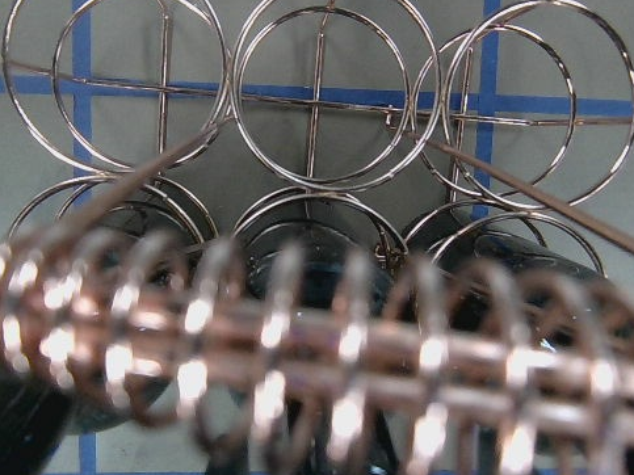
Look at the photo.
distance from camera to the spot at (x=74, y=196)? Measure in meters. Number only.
0.347
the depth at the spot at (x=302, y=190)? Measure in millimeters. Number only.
360
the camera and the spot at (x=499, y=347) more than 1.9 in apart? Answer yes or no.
Yes.
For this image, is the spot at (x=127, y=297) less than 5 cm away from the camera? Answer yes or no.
No.
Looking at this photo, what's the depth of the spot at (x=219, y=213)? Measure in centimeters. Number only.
36.0
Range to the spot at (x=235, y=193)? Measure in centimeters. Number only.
36.0
